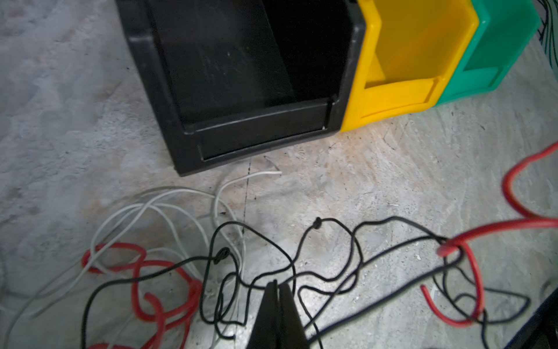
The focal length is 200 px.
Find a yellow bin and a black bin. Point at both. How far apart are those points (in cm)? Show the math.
Yellow bin: pixel (419, 34), depth ≈ 18.2 cm
Black bin: pixel (247, 68), depth ≈ 16.8 cm
Offset in the image plane ≈ 16.3 cm
Depth offset = 18.2 − 16.8 = 1.4 cm
Total distance = √(offset in the image plane² + depth offset²) = √(16.3² + 1.4²) = 16.4 cm
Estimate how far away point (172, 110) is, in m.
0.09
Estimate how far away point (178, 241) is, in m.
0.13
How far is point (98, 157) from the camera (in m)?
0.13
